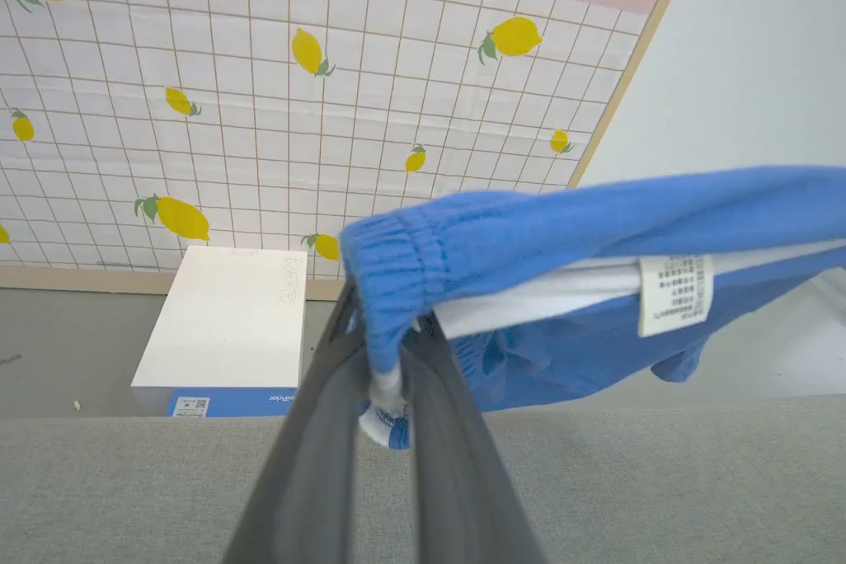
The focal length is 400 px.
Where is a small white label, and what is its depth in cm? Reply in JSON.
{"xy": [191, 406], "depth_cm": 52.1}
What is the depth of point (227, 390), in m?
0.539
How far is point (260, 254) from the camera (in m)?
0.739
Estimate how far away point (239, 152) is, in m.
0.614
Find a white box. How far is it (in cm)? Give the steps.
Pixel: (221, 356)
Edges: (153, 329), (301, 337)
Size in the image = √((301 - 153)² + (337 - 329)²) = 148 px
Actual size ≈ 21.9 cm
Distance = focal length × actual size / size in the image = 400 × 21.9 / 148 = 59.2 cm
